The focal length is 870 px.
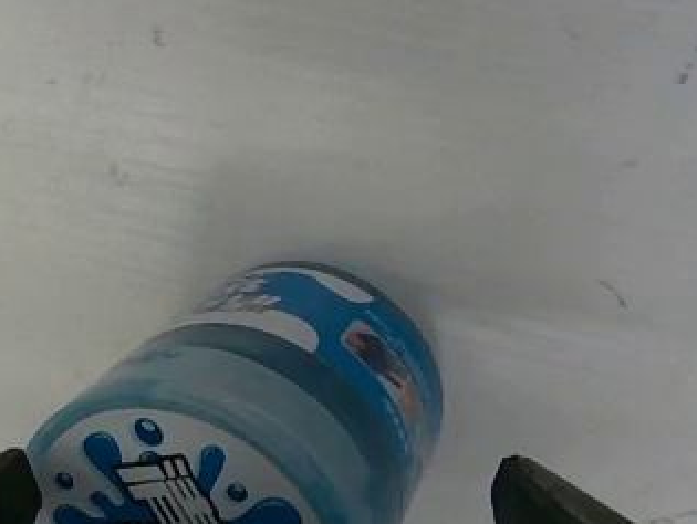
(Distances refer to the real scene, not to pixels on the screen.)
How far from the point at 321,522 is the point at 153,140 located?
9.7cm

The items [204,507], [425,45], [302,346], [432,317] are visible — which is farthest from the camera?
[432,317]

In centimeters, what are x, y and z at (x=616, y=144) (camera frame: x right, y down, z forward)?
(5.4, -2.3, 18.4)

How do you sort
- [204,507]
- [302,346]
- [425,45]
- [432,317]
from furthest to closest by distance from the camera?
1. [432,317]
2. [425,45]
3. [302,346]
4. [204,507]

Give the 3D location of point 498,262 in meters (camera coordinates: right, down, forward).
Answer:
(0.033, 0.001, 0.195)

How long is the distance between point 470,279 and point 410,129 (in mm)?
36

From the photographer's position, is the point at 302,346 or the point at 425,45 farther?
the point at 425,45

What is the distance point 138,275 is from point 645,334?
0.117 m

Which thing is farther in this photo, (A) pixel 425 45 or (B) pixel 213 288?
(B) pixel 213 288

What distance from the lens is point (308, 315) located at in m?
0.166

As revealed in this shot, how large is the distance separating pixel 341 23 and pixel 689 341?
0.338ft

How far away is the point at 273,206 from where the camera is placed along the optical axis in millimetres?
194

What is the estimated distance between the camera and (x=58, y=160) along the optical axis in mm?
194

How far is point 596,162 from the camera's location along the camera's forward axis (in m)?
0.186

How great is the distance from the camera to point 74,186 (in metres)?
0.196

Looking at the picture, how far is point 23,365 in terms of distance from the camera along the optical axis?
0.701 feet

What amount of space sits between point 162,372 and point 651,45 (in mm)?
113

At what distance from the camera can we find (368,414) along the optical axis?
0.153 metres

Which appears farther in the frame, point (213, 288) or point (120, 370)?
point (213, 288)

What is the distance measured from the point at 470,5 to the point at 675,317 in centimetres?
8.1

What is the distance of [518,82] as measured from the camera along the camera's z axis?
0.594ft

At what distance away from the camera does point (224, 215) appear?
19.5 centimetres

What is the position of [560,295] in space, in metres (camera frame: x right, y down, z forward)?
(0.047, 0.008, 0.196)
